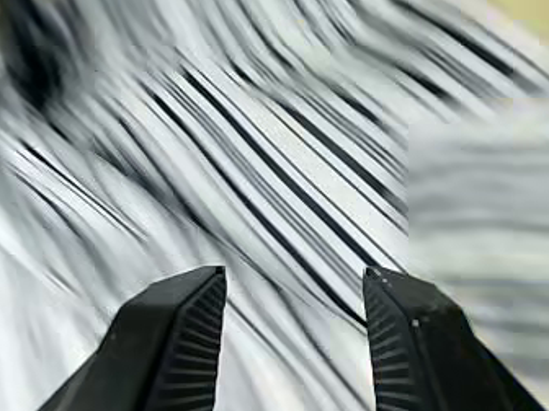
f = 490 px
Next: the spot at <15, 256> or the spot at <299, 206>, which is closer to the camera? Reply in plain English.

Pretty sure it's the spot at <299, 206>.

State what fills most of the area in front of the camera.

Most of the view is filled with rumpled, striped cloth.

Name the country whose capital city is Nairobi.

Kenya

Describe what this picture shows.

A gripper with two ridged jaws is held over rumpled striped fabric, parts of which are blurred.

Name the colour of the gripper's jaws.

Black

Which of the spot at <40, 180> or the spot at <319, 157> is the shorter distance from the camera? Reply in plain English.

The spot at <319, 157> is closest.

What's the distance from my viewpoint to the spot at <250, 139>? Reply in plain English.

Roughly 20 cm from the viewpoint.

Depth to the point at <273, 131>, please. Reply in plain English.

Looks like 19 cm.

